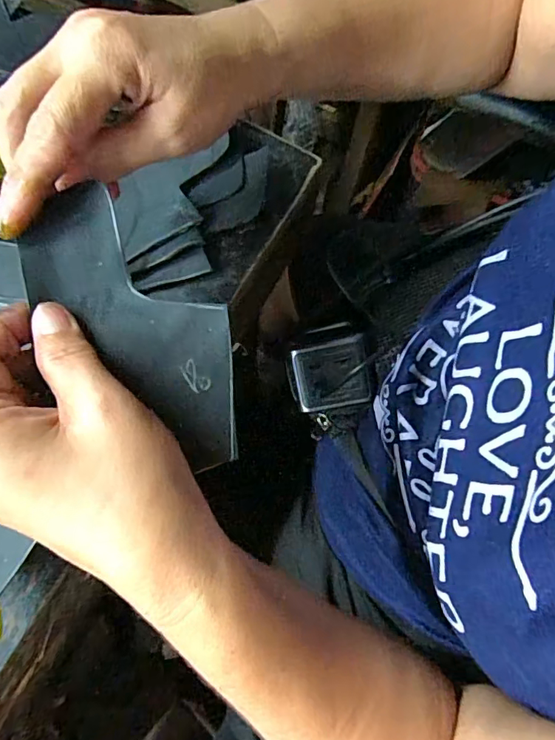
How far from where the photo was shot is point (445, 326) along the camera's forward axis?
308mm

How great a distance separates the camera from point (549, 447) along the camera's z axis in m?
0.19

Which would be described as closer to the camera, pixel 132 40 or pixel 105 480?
pixel 105 480

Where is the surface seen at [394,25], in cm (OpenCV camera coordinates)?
(6.1, -18.2, 26.2)

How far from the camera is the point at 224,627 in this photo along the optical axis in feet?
0.53

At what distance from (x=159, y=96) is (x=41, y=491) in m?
0.16

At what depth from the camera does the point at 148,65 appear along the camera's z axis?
0.622 ft

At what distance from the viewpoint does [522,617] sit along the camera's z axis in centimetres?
19.0

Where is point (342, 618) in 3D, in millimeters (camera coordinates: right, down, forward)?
(30, 120, 229)

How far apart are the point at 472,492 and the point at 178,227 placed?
23.7 centimetres

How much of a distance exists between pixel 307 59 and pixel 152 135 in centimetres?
9.5

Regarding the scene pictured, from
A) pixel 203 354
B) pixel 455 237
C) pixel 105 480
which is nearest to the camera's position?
pixel 105 480

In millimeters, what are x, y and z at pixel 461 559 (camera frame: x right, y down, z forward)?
(81, 85, 216)

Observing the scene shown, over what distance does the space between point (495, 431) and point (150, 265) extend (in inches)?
8.97

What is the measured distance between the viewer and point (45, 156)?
180 millimetres

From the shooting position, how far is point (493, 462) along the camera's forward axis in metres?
0.21

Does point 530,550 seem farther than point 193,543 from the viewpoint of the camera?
Yes

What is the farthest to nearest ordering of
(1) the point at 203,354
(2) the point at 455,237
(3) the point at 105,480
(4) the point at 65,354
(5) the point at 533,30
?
(2) the point at 455,237 → (5) the point at 533,30 → (1) the point at 203,354 → (4) the point at 65,354 → (3) the point at 105,480

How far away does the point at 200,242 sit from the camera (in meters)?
0.32

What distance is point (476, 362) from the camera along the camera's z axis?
0.25 m

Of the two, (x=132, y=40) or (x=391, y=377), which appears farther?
(x=391, y=377)

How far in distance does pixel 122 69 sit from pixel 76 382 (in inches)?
4.87

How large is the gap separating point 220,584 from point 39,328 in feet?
0.38
